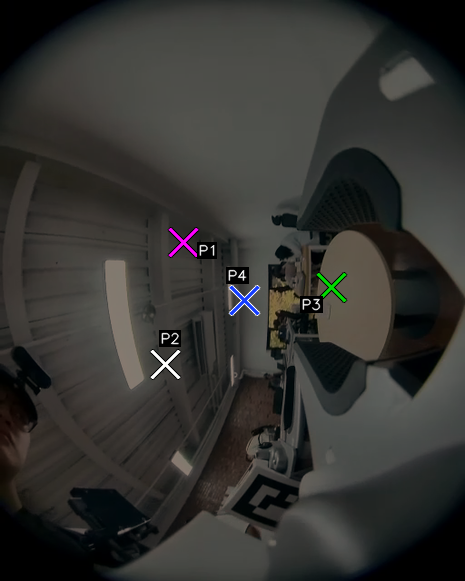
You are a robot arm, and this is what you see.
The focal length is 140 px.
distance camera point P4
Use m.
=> about 5.03 m
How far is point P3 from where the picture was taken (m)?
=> about 0.91 m
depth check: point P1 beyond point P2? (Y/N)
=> Y
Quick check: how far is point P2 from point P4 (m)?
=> about 3.54 m
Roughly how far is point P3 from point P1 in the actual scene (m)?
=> about 2.59 m
